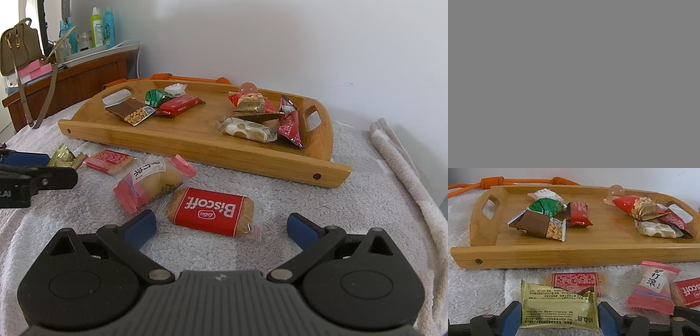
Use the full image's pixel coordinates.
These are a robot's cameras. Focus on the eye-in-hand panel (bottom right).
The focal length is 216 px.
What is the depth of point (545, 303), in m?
0.16
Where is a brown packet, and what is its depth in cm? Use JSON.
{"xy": [537, 226], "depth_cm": 26.9}
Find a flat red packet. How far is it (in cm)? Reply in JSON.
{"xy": [575, 280], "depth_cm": 21.7}
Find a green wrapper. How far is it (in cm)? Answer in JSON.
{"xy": [546, 206], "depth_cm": 31.8}
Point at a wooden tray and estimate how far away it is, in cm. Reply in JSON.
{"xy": [591, 256], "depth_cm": 22.9}
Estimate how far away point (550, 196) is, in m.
0.36
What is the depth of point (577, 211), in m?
0.31
